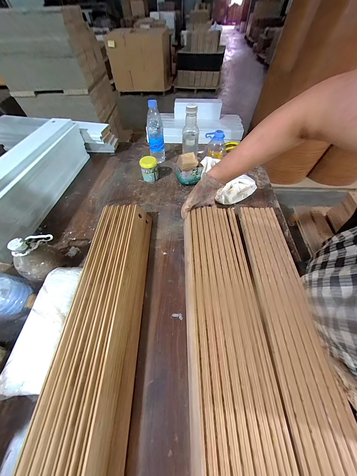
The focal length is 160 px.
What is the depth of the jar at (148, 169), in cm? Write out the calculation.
Opposite edges: (145, 155), (152, 182)
Real size: about 11.0 cm
Size in pixels = sqrt((152 - 145)^2 + (182 - 155)^2) = 28 px
Depth = focal length * real size / size in pixels = 160 * 11.0 / 28 = 62.9 cm
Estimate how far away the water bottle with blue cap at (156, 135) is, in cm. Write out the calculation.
Opposite edges: (153, 99), (158, 163)
Real size: about 26.0 cm
Size in pixels = sqrt((158 - 153)^2 + (163 - 99)^2) = 64 px
Depth = focal length * real size / size in pixels = 160 * 26.0 / 64 = 65.0 cm
